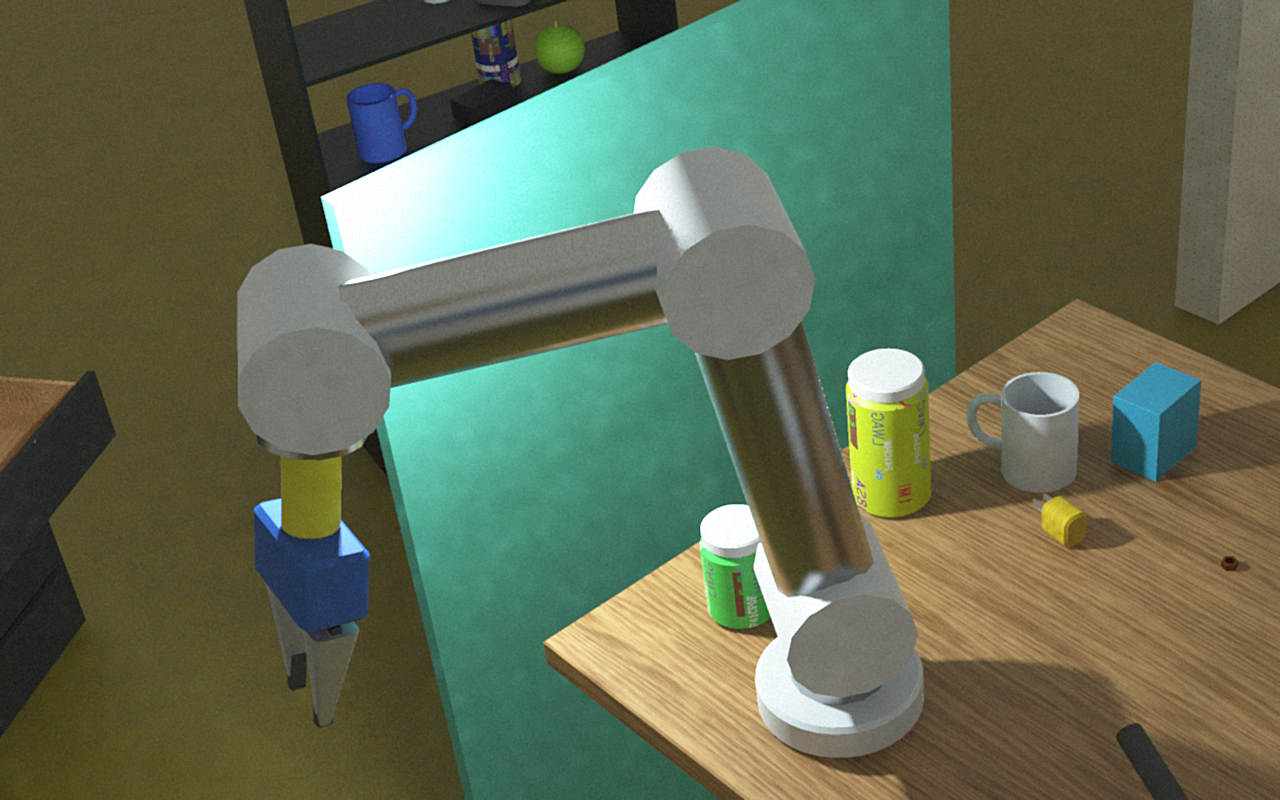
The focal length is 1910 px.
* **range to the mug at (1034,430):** 1.77 m
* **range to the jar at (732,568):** 1.66 m
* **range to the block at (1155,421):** 1.77 m
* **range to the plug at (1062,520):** 1.73 m
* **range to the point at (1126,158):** 3.67 m
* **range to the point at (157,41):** 4.65 m
